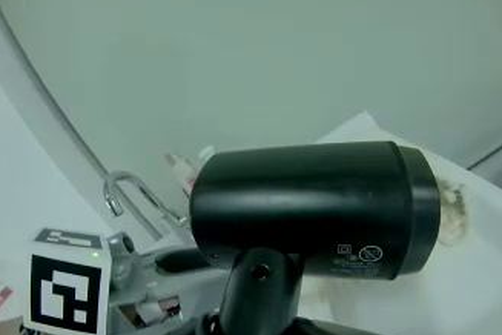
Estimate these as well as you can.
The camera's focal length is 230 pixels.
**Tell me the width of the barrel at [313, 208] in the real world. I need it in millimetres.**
64 mm

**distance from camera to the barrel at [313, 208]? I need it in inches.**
4.0 in

